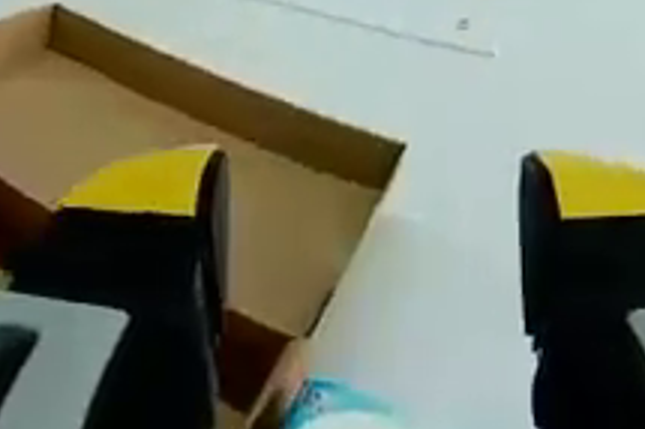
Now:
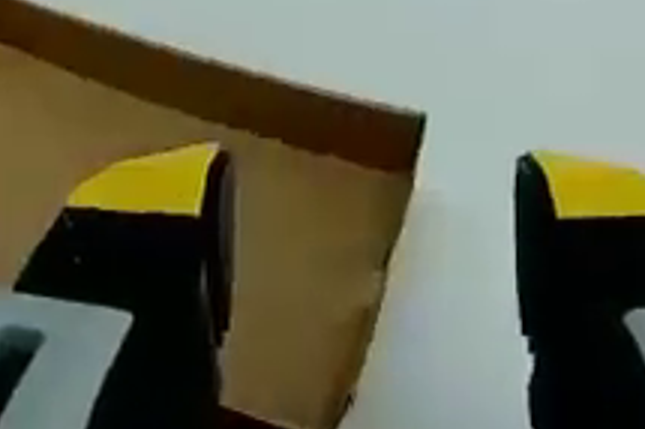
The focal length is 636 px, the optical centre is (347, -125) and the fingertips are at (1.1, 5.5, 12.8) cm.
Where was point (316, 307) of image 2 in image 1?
[305, 249]
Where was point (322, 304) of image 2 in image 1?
[307, 249]
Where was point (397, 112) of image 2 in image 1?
[382, 139]
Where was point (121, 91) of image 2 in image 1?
[169, 106]
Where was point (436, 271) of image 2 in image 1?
[402, 277]
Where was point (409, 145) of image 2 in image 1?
[386, 166]
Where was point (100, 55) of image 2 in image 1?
[158, 73]
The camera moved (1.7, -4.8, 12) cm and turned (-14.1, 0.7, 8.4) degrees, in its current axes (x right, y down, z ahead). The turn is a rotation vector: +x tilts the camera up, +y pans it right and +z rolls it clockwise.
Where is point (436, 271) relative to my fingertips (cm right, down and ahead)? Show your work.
Same point in image 1: (402, 277)
Lens distortion: large, but it mostly cancels out here
Without the rotation = (402, 277) rotated by (14.1, -0.7, -8.4) degrees = (430, 74)
Parallax in y = 74 − 271 = -197 px
Pixels from centre = 74 − (-125) = 199 px
Depth = (focal length × move down − pixels from centre × move ahead) ÷ parallax = (636 × (-4.8) − 199 × 12) ÷ (-197) = (-3052.8 − 2388) ÷ (-197) = -5440.8 ÷ (-197) = 27.6 cm
Right of the camera ≈ 4.5 cm
Down from the camera ≈ 20.2 cm
From the fingertips = (right, down, depth) − fingertips = (4.5, 20.2, 27.6) − (1.1, 5.5, 12.8) = (3.4, 14.7, 14.8) cm
Would the fingertips close on that exact spot? no
